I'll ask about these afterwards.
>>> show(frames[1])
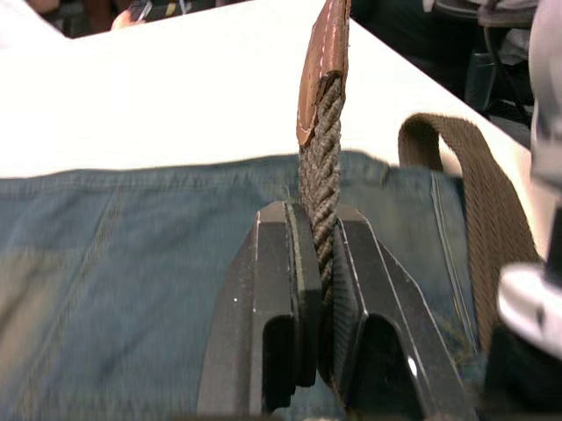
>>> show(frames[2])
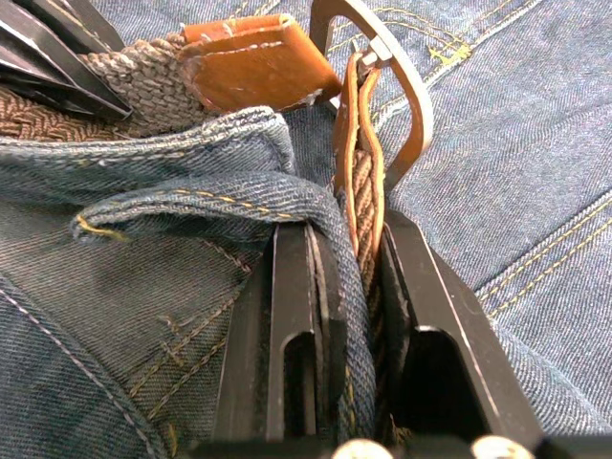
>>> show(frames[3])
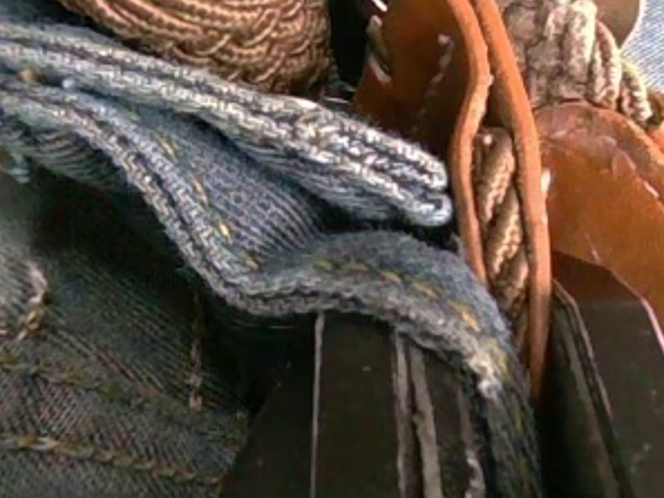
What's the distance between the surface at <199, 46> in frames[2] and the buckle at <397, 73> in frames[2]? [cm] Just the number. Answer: 4.7
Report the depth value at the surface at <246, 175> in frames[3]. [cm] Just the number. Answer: 7.7
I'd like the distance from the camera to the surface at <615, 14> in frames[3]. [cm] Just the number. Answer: 9.2
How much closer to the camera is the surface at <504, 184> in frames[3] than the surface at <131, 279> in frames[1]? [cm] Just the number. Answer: 14.5
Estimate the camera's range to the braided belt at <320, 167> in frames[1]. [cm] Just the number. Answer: 7.6
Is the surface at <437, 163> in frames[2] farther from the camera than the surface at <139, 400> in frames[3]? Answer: Yes
